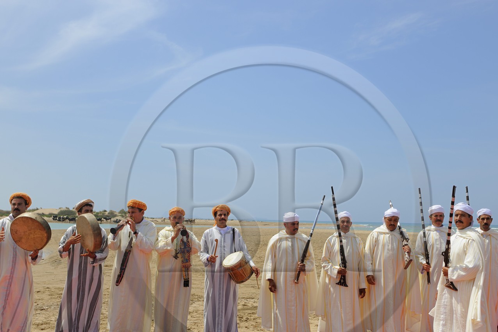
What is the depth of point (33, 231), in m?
5.643
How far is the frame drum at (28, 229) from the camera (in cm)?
570.0
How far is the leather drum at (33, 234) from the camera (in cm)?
570.0
